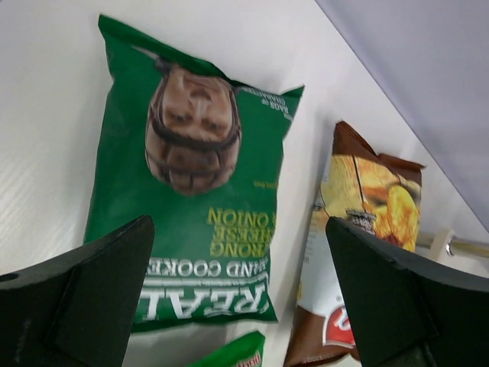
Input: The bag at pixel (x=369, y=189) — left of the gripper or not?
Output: No.
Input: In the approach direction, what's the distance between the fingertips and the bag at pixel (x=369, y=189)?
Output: 12.9 centimetres ahead.
